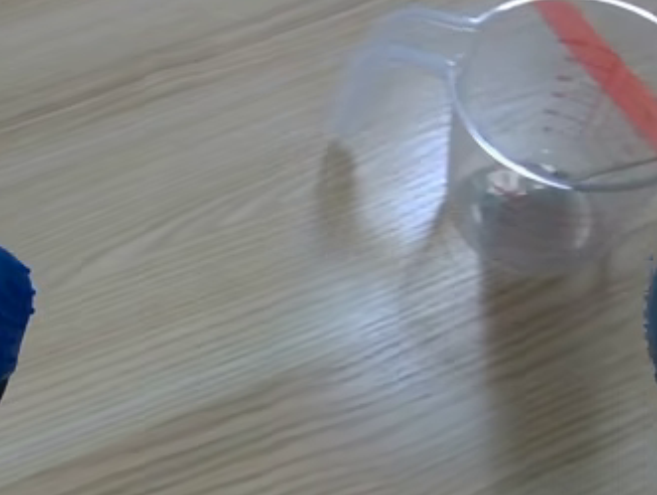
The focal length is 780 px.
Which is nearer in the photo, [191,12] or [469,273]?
[469,273]

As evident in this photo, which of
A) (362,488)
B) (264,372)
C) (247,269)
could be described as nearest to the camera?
(362,488)

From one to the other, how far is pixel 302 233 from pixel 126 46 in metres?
0.149

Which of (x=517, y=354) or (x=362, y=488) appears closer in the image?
(x=362, y=488)

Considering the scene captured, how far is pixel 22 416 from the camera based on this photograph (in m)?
0.304

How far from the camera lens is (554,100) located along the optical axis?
0.343 metres

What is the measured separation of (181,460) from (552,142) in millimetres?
217

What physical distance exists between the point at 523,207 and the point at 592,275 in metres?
0.073

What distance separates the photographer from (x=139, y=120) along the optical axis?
38.1cm

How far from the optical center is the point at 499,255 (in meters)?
0.336

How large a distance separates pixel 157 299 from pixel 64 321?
0.040m

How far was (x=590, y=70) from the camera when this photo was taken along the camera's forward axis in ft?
1.049

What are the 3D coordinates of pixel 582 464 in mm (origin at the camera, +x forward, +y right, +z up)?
(300, 95, -82)

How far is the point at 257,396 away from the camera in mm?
311

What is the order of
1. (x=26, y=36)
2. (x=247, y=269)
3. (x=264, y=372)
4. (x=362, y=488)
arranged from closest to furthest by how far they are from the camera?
(x=362, y=488), (x=264, y=372), (x=247, y=269), (x=26, y=36)

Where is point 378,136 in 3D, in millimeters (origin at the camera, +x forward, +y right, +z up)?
(378, 23, 53)

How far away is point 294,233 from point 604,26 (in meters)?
0.151

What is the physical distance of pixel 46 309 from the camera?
329mm

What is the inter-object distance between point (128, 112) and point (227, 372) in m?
0.148

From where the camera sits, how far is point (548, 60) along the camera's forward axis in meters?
0.323

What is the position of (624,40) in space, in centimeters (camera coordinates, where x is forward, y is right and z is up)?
(30.4, 11.2, 7.9)

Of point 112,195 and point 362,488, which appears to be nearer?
point 362,488

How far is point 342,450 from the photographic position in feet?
0.988
